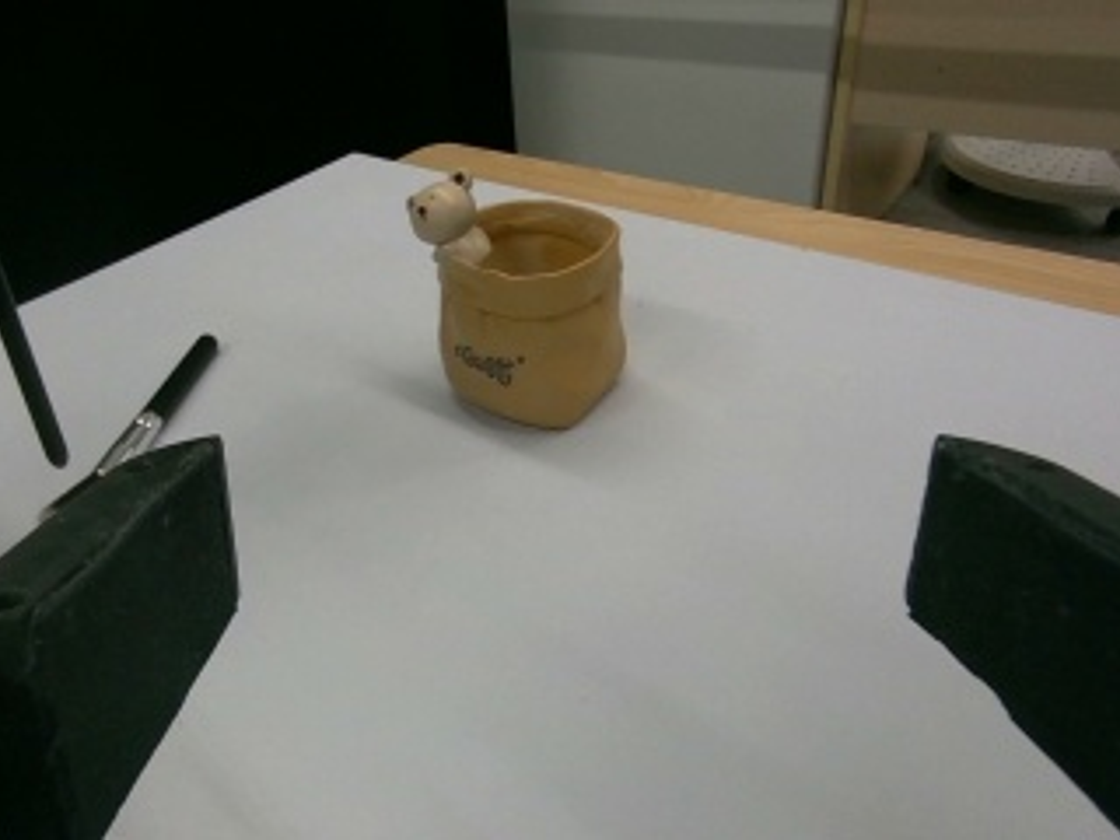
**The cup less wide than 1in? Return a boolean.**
False

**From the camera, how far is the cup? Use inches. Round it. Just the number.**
12

